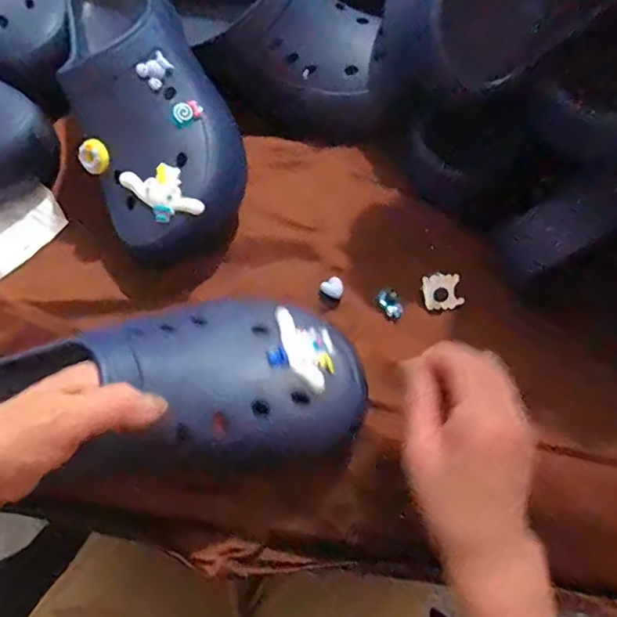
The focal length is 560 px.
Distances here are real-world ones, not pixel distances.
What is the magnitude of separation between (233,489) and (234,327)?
0.115 meters

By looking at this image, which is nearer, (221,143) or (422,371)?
(422,371)

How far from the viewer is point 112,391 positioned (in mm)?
297

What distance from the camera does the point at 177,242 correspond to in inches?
16.56

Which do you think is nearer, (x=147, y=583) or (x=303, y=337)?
(x=303, y=337)

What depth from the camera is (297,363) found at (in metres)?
0.357

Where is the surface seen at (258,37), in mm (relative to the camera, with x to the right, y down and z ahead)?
(-41, -223, 460)

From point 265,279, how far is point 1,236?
0.729 ft

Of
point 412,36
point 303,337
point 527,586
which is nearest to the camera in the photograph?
point 527,586

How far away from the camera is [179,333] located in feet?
1.188

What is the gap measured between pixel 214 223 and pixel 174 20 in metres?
0.174

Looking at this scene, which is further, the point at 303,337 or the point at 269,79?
the point at 269,79

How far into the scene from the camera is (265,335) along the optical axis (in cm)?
36.9

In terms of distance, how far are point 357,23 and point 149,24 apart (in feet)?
0.579

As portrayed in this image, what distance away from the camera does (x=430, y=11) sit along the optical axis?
440 millimetres

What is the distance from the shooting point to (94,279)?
46.0cm

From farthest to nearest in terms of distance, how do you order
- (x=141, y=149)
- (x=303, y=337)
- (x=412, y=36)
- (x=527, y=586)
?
(x=412, y=36)
(x=141, y=149)
(x=303, y=337)
(x=527, y=586)

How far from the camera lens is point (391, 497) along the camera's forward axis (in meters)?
0.382

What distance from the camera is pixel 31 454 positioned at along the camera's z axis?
277 millimetres

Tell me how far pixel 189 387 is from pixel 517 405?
193 mm

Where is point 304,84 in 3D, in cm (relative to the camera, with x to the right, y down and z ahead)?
(-0.4, -19.3, 48.1)

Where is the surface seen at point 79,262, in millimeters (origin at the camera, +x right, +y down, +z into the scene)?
(-190, -38, 461)

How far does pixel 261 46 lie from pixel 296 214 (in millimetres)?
142
